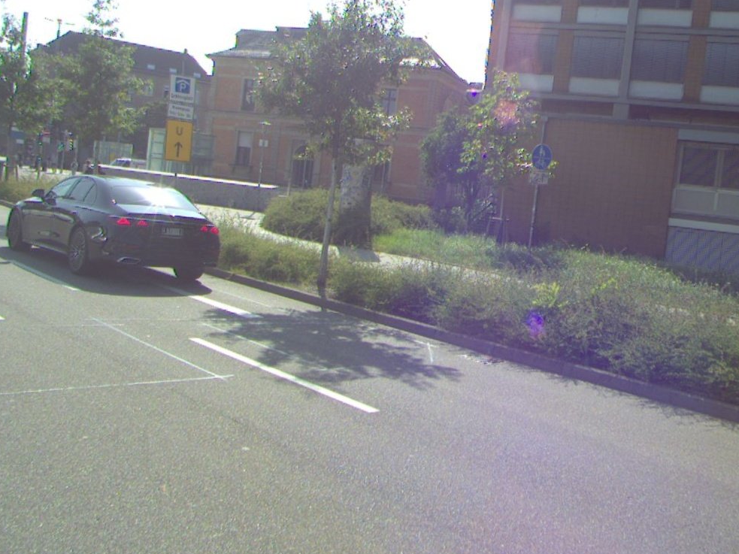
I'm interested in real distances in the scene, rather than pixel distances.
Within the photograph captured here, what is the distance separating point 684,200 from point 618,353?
18995 millimetres

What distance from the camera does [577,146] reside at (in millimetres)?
25648

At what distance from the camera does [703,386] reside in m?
7.03

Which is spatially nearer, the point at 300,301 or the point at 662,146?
the point at 300,301

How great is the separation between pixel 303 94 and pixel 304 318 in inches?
164

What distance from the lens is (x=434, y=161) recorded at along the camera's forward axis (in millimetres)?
36117

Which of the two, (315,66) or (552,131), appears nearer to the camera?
(315,66)

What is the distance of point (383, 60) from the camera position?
11582mm

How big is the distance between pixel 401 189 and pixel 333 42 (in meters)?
43.5

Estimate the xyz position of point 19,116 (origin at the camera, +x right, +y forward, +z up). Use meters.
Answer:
(-13.12, 30.57, 5.97)

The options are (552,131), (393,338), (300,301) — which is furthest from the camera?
(552,131)

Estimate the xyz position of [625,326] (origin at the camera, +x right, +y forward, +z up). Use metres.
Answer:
(2.99, 8.36, -0.57)

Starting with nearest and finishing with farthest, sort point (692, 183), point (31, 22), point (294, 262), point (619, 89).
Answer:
point (294, 262) < point (692, 183) < point (31, 22) < point (619, 89)

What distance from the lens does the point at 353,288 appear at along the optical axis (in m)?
11.3

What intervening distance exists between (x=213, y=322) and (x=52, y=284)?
9.26ft

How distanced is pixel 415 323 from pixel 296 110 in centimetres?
461

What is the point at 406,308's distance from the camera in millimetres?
10968

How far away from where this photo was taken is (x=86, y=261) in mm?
11414

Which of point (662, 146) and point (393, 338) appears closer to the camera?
point (393, 338)

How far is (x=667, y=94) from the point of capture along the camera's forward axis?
3539 centimetres

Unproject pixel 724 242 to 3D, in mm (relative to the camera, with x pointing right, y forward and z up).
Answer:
(11872, 23377, 1066)

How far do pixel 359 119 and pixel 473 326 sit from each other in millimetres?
5074

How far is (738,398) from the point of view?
22.4 ft
